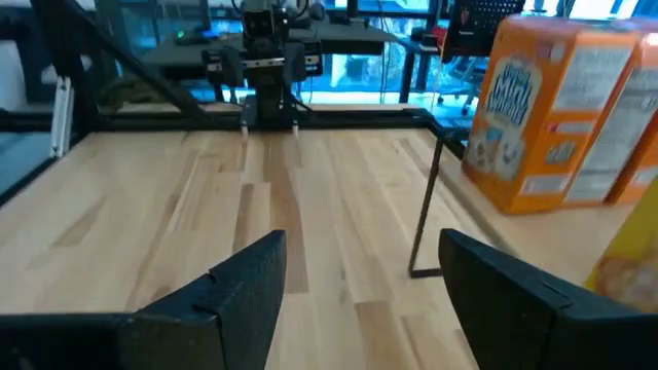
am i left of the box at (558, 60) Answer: yes
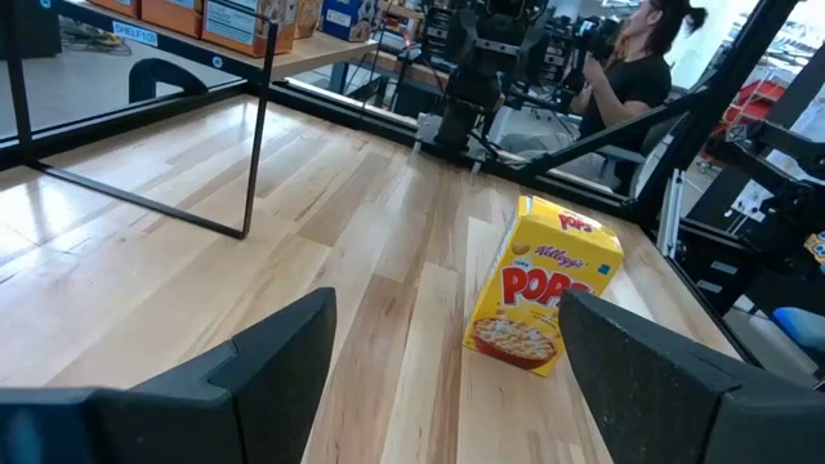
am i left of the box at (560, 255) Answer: yes
